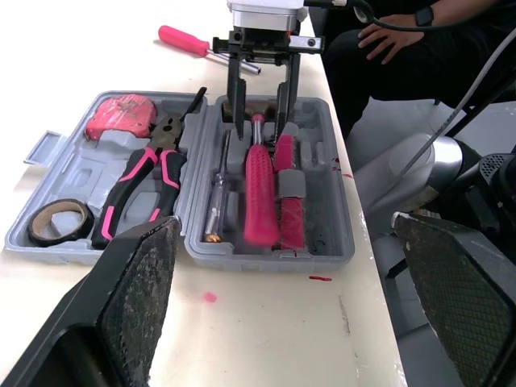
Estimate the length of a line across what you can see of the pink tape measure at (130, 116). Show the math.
Actual size ≈ 6.1 cm
Opposite edges: (90, 118), (155, 115)
Apparent size = √((155 - 90)² + (118 - 115)²) = 65 px
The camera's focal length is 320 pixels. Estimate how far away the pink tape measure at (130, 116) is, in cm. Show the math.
Distance from the camera = focal length × actual size / apparent size = 320 × 6.1 / 65 = 30.0 cm
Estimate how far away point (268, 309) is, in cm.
20.6
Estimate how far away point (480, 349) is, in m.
0.065
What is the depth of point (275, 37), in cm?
23.1
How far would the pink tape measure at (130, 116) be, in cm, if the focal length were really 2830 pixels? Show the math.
Distance from the camera = focal length × actual size / apparent size = 2830 × 6.1 / 65 = 265.6 cm
